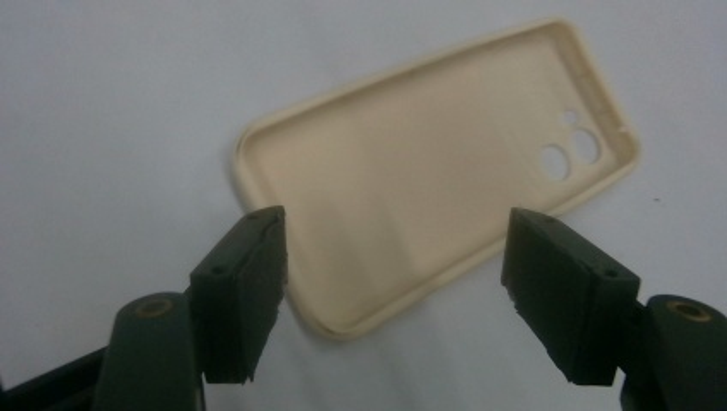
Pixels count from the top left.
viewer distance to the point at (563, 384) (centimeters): 14.8
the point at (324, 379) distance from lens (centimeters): 12.7
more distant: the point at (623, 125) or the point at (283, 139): point at (623, 125)
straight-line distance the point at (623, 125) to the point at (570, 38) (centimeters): 4.9
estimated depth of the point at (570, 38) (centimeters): 17.8
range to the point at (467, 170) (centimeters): 15.5
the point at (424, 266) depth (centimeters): 14.3
